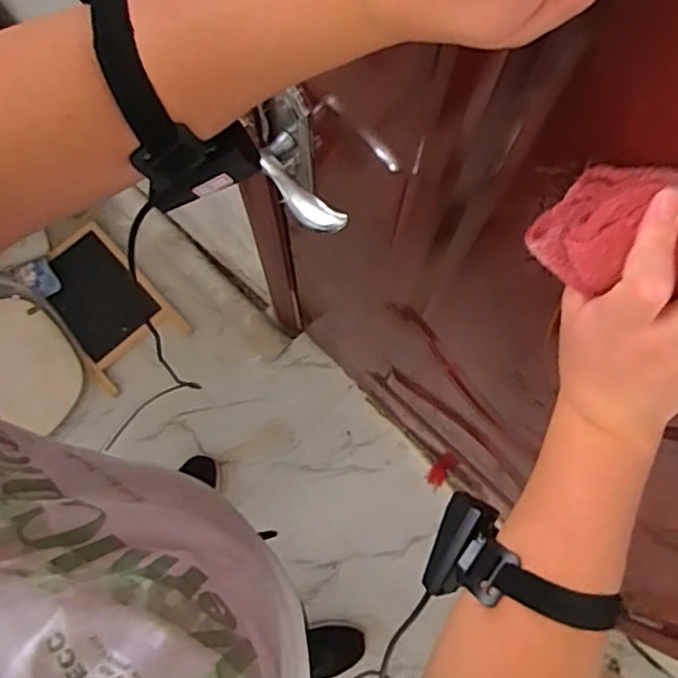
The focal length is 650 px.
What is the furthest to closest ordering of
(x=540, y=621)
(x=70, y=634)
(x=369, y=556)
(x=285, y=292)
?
(x=369, y=556)
(x=285, y=292)
(x=540, y=621)
(x=70, y=634)

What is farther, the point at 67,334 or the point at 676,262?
the point at 67,334

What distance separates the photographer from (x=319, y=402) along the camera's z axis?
160.2 cm

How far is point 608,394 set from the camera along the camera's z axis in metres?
0.38

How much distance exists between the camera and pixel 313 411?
1.60 m

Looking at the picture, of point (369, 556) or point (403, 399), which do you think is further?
point (369, 556)

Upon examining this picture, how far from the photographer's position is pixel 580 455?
1.306ft

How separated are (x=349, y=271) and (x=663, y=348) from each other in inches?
50.12

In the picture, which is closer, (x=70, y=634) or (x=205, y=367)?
(x=70, y=634)

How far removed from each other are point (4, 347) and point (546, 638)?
1.47 m

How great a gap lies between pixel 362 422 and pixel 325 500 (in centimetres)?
20.5

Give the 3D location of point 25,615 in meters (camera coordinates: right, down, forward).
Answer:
(-0.120, 0.105, 0.249)

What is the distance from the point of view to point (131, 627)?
0.903 feet

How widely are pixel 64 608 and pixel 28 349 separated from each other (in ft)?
4.68

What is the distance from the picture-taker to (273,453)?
62.21 inches

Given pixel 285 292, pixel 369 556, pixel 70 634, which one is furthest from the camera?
pixel 369 556

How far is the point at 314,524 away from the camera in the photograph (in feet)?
5.04

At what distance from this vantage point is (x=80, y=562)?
314 millimetres

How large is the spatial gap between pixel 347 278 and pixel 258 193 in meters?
0.56

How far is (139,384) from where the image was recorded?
158.3 cm

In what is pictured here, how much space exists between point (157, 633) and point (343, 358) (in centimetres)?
135.8

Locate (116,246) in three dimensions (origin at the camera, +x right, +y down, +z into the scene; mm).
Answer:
(-577, -240, 1687)

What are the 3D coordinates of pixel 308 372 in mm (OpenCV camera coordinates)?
(-76, 84, 1619)
